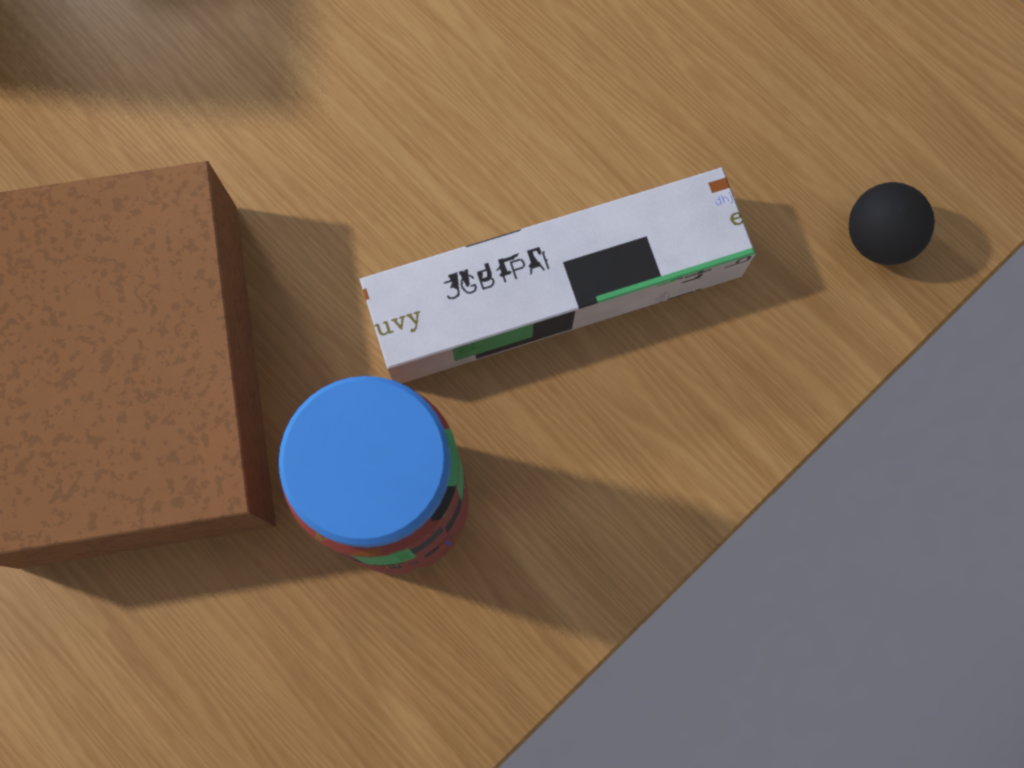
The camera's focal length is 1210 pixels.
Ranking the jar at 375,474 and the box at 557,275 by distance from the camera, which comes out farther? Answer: the box
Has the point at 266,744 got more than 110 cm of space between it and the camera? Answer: no
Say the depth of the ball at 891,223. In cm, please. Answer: 56.6 cm
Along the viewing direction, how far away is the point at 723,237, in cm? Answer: 56.5 cm
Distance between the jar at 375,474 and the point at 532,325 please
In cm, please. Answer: 14.8 cm
